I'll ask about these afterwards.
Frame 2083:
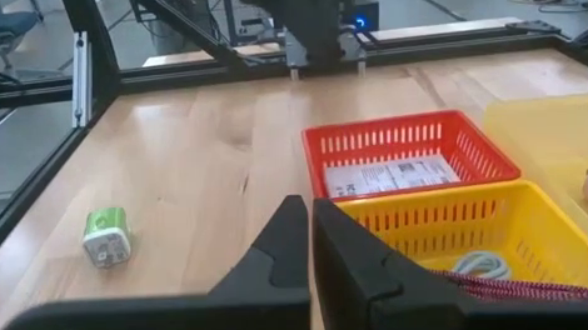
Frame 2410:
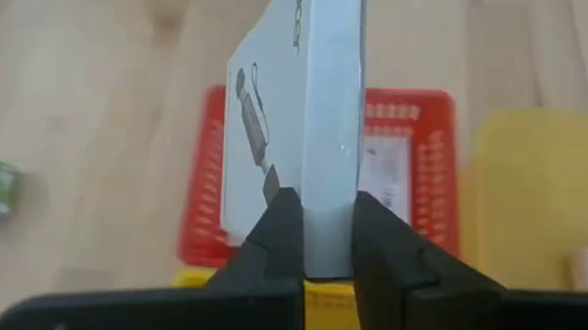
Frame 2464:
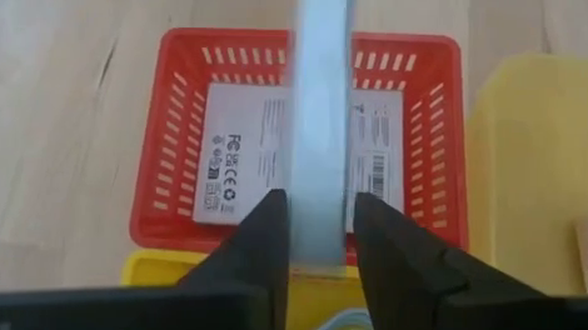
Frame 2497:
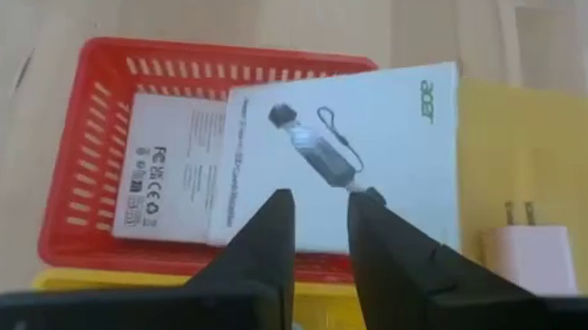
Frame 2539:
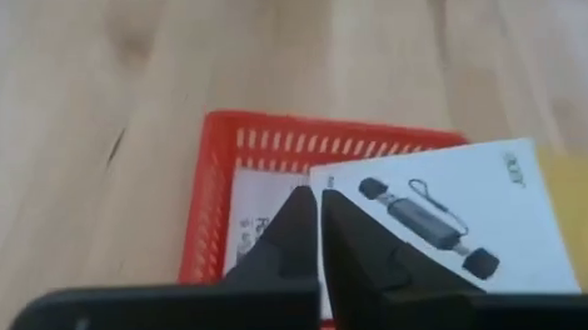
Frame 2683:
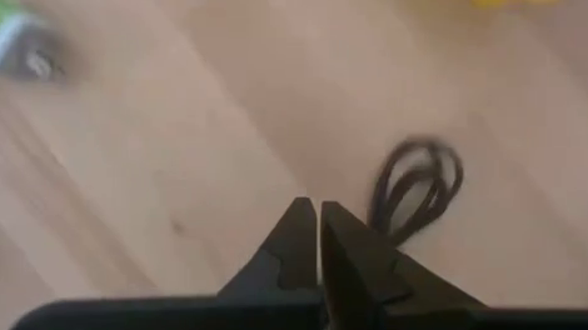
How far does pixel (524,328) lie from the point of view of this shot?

3.8 centimeters.

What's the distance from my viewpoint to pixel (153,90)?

21.1 centimeters.

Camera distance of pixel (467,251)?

21.2 centimeters.

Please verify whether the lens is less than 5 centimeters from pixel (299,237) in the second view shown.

No.

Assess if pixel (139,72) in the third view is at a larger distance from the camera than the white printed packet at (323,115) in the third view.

Yes.

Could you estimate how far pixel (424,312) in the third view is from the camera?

6.6 centimeters.

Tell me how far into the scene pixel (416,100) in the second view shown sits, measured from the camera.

25.0 centimeters.

